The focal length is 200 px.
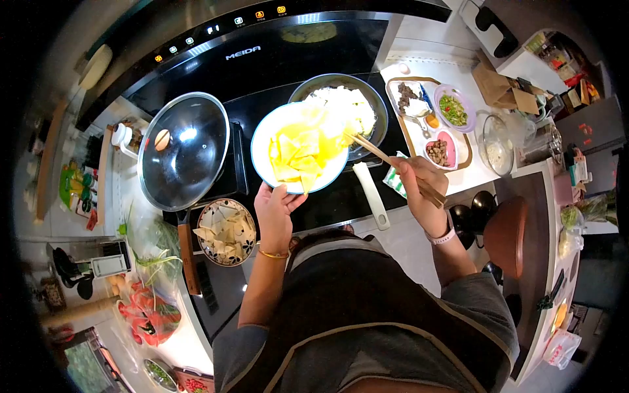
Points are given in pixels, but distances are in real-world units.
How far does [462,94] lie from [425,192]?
67.2 cm

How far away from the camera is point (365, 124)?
535mm

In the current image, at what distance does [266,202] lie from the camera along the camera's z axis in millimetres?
348

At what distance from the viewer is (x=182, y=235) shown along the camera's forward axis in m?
0.400

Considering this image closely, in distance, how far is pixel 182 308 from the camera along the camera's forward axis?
512 mm

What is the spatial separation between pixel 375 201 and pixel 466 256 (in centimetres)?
24.3

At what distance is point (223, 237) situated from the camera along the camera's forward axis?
54.5 centimetres

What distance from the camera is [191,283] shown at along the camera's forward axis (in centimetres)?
38.3

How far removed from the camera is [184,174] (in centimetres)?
51.0

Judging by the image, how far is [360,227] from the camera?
131.5 centimetres

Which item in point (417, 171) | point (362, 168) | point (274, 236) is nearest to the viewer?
point (417, 171)

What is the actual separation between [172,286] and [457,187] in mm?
1061

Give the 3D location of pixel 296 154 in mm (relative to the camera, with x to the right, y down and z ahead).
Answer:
(-51, -80, 397)

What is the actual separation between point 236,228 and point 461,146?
0.821 m

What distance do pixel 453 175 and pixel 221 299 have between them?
1.144 meters

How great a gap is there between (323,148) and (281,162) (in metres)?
0.088

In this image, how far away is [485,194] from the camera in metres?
1.284

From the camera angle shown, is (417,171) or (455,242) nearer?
(417,171)

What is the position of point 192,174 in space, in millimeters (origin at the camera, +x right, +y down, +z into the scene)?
(-391, -62, 517)

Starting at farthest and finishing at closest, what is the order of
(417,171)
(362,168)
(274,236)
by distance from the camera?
(362,168) > (274,236) > (417,171)

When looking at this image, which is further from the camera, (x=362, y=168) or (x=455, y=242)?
(x=362, y=168)

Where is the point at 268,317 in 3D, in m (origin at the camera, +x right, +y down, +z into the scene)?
(-0.100, 0.227, 0.316)
